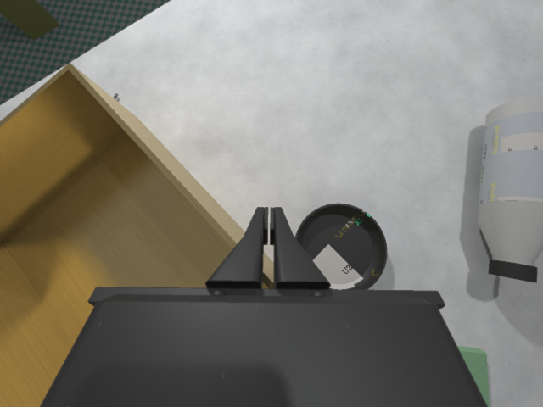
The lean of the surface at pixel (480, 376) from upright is 90 degrees.
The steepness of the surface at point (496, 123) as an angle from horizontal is 81 degrees.
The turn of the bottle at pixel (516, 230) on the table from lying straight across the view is 78 degrees.
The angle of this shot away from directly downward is 9 degrees.
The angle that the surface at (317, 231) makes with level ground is 0 degrees.
